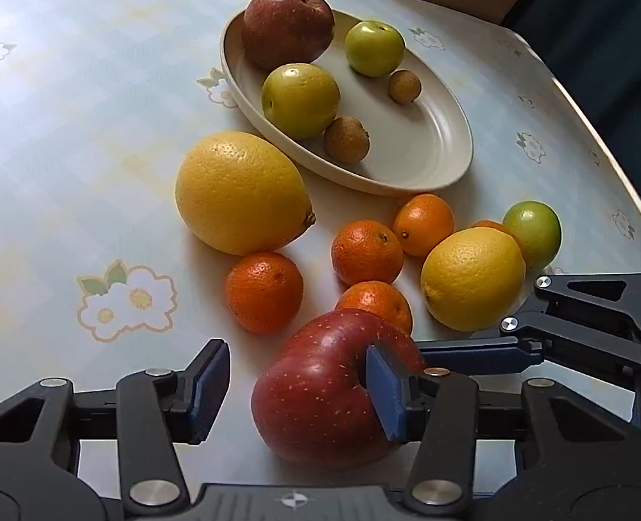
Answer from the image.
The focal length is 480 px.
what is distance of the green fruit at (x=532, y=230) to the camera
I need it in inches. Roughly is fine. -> 12 in, roughly.
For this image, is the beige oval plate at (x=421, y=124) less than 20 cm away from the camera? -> nope
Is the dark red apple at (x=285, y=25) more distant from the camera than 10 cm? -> yep
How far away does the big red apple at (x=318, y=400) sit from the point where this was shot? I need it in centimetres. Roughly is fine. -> Roughly 14 cm from the viewpoint.
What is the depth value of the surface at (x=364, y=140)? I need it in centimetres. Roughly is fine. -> It's 29 cm away.
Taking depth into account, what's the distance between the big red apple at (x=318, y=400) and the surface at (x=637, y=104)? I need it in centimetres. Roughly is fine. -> approx 70 cm
